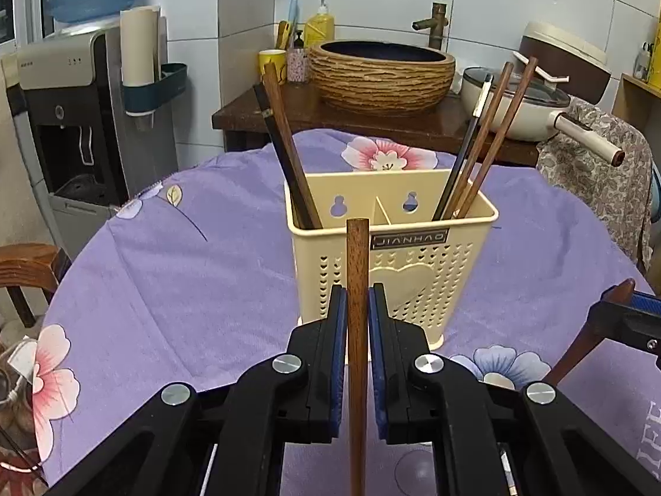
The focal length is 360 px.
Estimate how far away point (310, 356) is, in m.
0.09
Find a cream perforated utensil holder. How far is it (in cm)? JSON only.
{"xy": [407, 271], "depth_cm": 24.6}
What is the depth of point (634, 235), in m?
0.83
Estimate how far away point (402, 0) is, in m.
1.04
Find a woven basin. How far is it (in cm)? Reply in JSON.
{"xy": [384, 82], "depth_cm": 77.5}
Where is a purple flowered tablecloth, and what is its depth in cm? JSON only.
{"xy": [183, 253], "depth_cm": 39.5}
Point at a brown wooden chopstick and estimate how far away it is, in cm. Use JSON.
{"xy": [358, 253], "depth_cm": 12.5}
